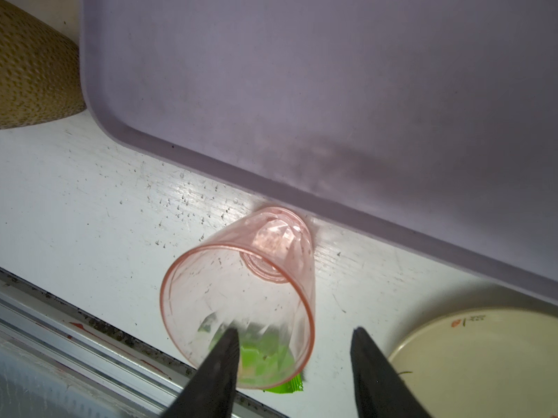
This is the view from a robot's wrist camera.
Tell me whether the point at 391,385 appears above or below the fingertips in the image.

Below.

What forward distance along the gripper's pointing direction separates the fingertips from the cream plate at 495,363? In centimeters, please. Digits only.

4.1

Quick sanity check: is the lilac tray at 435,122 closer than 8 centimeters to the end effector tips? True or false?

False.

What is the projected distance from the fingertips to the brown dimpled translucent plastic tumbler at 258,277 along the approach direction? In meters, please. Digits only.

0.083

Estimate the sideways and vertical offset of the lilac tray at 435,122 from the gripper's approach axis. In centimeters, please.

right 8.1, then up 6.7

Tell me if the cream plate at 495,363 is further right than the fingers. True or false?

True.

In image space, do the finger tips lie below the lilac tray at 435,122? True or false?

True.

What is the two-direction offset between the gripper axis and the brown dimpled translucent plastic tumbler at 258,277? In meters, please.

left 0.028, then down 0.046

